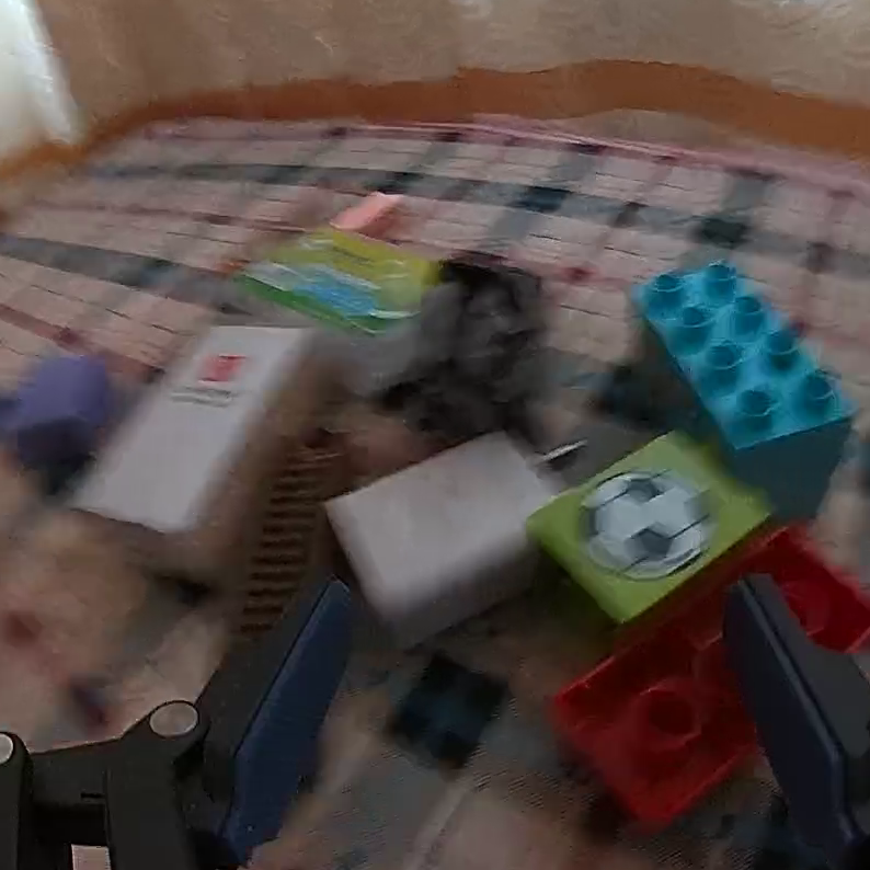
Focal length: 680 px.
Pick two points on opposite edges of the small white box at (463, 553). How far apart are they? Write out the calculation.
Real span ~ 3.8 cm
Edges: (423, 462), (487, 607)
Span in the image = sqrt((487 - 423)**2 + (607 - 462)**2) = 158 px
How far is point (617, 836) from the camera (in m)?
0.115
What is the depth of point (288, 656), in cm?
8.2
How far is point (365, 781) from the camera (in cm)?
12.6
